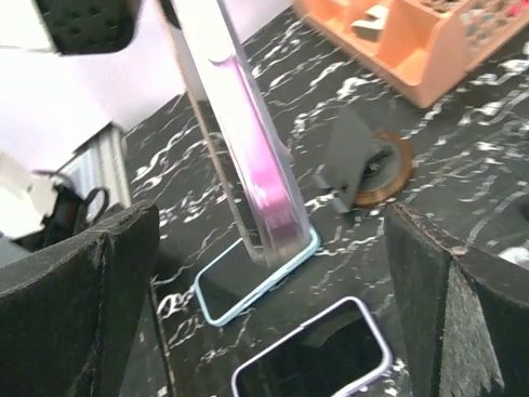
Question: From the wrist camera's view, which side of the phone located at (234, 280) faces away from the gripper: right or left?
Answer: Left

Question: Going by the picture, should the brown disc located at (378, 196) be shifted left or right to make it more off-centre?
Answer: Right

Question: Looking at the front of a transparency of this image, is the brown disc located at (378, 196) on the right or left of the phone located at (234, 280)?
Answer: Right

